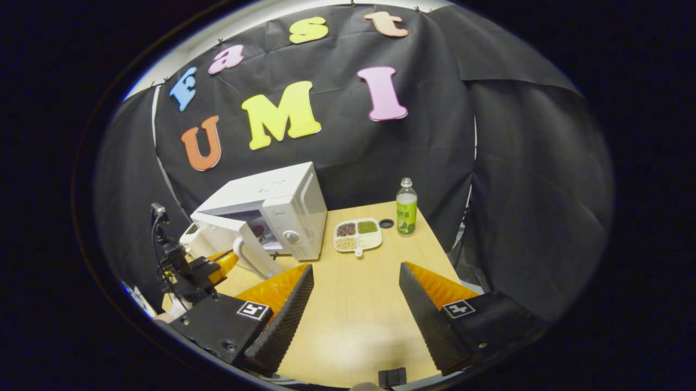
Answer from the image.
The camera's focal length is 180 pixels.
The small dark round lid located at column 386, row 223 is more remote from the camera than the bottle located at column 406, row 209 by 14.3 centimeters.
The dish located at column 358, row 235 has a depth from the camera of 57.8 centimeters.
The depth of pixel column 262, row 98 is 60.5 centimeters.
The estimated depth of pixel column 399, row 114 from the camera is 65.3 centimeters.
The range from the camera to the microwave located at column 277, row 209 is 40.0 centimeters.
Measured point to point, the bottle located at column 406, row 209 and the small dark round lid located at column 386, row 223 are 16.0 centimeters apart.
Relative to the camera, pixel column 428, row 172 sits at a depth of 78.2 centimeters.
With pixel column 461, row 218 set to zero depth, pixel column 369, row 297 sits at -55.7 centimeters.
